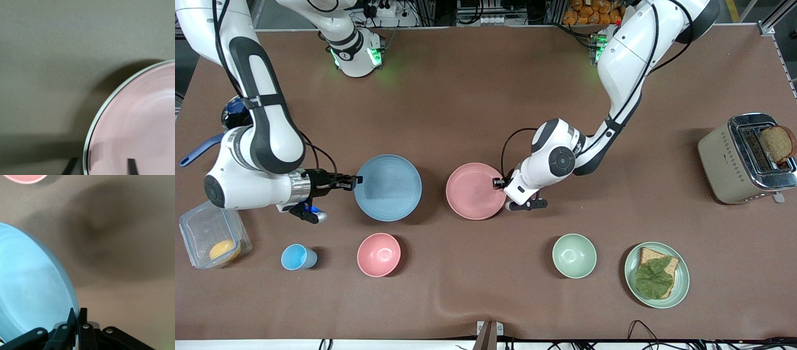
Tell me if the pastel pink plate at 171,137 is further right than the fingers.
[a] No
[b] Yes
[b]

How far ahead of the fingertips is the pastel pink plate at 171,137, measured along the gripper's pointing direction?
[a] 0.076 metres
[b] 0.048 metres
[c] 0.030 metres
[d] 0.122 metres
[c]

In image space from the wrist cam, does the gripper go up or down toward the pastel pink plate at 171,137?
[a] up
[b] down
[a]

